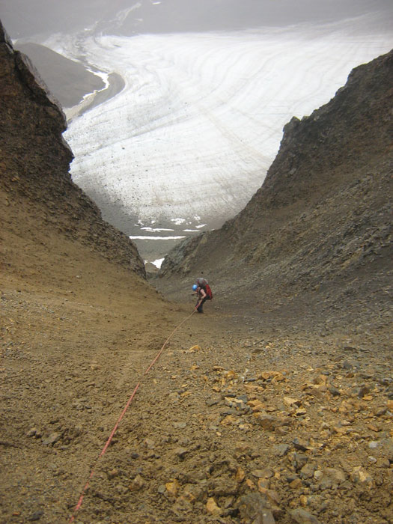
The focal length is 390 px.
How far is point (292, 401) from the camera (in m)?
3.912
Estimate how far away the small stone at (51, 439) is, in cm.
346.7
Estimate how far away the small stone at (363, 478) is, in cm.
284.4
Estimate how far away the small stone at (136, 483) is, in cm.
302.0
